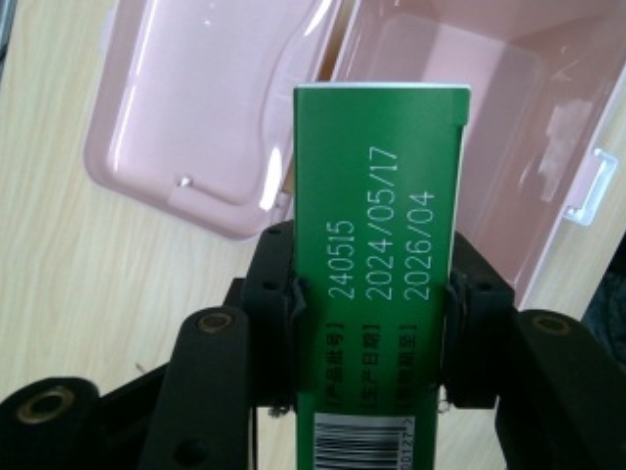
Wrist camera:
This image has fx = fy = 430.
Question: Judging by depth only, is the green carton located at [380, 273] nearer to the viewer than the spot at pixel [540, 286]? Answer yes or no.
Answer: Yes.

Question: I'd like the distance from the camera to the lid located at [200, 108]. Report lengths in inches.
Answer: 12.3 inches.

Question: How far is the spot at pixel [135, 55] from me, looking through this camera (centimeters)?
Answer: 32.1 centimeters.

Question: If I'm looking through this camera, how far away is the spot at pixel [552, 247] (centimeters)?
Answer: 37.4 centimeters.

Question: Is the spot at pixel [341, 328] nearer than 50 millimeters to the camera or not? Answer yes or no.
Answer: No.

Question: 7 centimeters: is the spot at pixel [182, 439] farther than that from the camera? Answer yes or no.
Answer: No.

